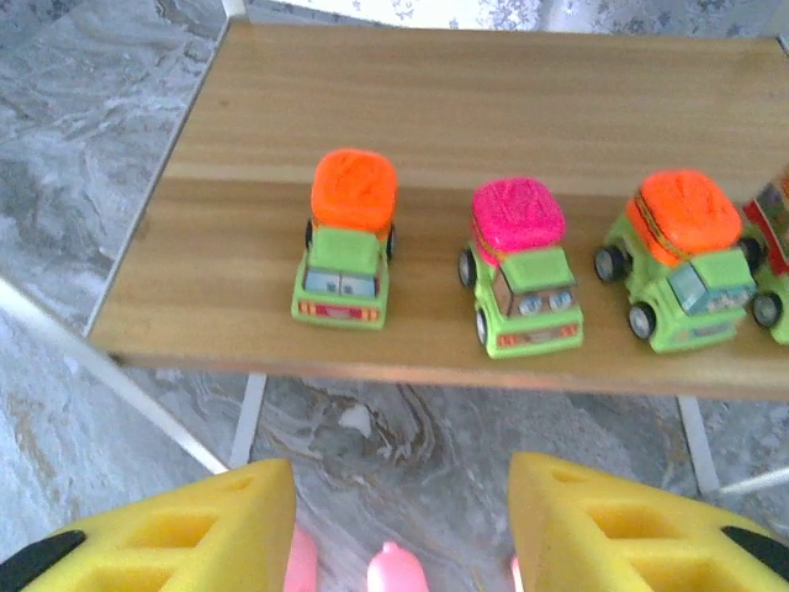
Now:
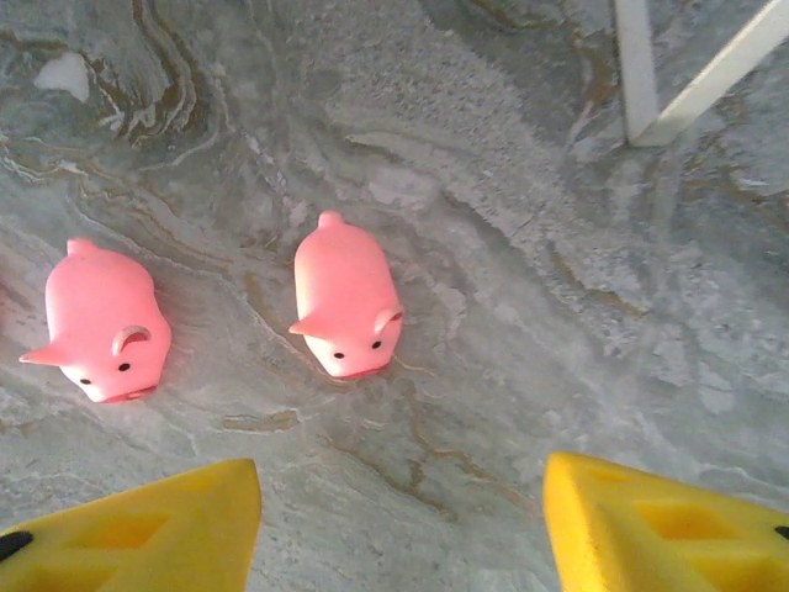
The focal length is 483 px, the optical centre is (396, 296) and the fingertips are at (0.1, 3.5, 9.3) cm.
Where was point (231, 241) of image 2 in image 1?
[460, 540]
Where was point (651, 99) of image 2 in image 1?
[710, 463]
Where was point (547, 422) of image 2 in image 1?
out of view
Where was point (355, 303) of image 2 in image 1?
out of view
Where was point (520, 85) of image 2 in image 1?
[628, 448]
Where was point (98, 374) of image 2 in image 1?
out of view
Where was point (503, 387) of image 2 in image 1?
out of view
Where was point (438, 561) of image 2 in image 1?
out of view
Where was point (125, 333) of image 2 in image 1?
out of view
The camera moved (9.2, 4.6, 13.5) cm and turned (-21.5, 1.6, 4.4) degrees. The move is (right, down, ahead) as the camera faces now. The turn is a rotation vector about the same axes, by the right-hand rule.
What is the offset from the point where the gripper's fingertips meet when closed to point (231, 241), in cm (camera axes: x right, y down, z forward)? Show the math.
Match in image 1: (460, 540)
Lens distortion: small
Corrected for the turn = (460, 540) rotated by (21.5, -1.6, -4.4) degrees = (450, 336)
Parallax in x = 450 − 231 = 219 px
Pixels from centre = 450 − 396 = 54 px
Depth = (focal length × move right − pixels from centre × move ahead) / parallax = (483 × 9.2 − 54 × 13.5) / 219 = (4443.6 − 729) / 219 = 3714.6 / 219 = 17.0 cm
Right of the camera = (x − centre x) × depth / focal length = (231 − 396) × 17.0 / 483 = -5.8 cm
Down from the camera = (y − centre y) × depth / focal length = (241 − 296) × 17.0 / 483 = -1.9 cm
From the fingertips = (right, down, depth) − fingertips = (-5.8, -1.9, 17.0) − (0.1, 3.5, 9.3) = (-5.9, -5.4, 7.7) cm
Would the fingertips close on that exact spot? no
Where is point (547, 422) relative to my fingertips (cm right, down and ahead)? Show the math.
Match in image 1: out of view, so can't triangulate
Depth ≈ 15.6 cm
Right of the camera = (x − centre x) × depth / focal length = (547 − 396) × 15.6 / 483 = 4.9 cm
Down from the camera = (y − centre y) × depth / focal length = (422 − 296) × 15.6 / 483 = 4.1 cm
From the fingertips = (right, down, depth) − fingertips = (4.9, 4.1, 15.6) − (0.1, 3.5, 9.3) = (4.8, 0.6, 6.3) cm
Would the fingertips close on that exact spot? no
